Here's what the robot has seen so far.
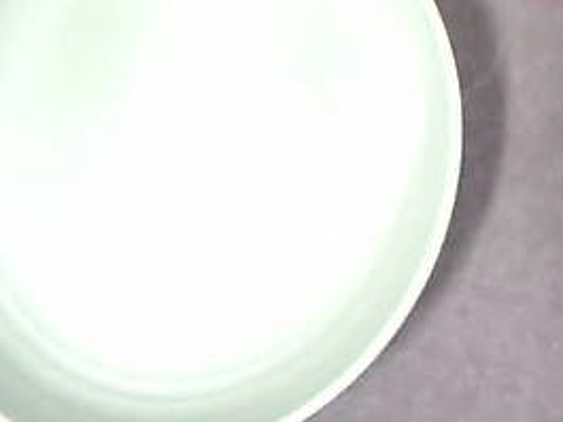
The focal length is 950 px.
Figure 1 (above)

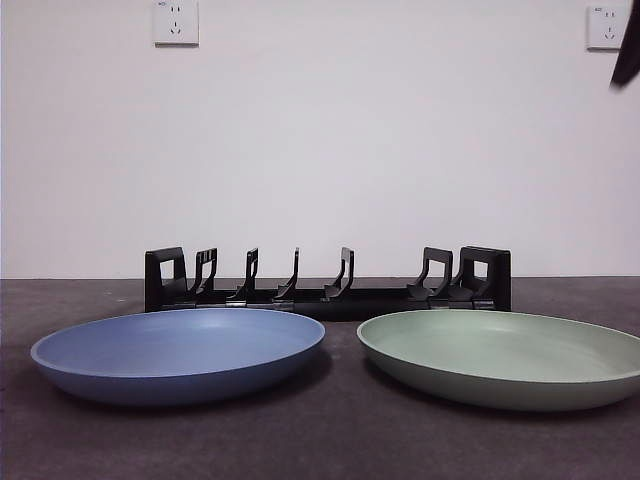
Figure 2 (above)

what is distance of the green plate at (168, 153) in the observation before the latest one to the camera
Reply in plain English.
The camera is separated from the green plate at (168, 153) in the observation before the latest one by 33.0 centimetres.
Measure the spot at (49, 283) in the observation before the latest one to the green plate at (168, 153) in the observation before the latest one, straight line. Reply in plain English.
The real-world distance between the spot at (49, 283) in the observation before the latest one and the green plate at (168, 153) in the observation before the latest one is approximately 6.1 centimetres.
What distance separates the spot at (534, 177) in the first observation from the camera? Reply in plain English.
The depth of the spot at (534, 177) in the first observation is 29.5 centimetres.
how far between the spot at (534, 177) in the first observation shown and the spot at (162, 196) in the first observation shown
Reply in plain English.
distance from the spot at (534, 177) in the first observation shown to the spot at (162, 196) in the first observation shown is roughly 12.4 centimetres
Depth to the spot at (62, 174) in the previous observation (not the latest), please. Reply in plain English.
Looking through the camera, the spot at (62, 174) in the previous observation (not the latest) is about 34.0 centimetres away.
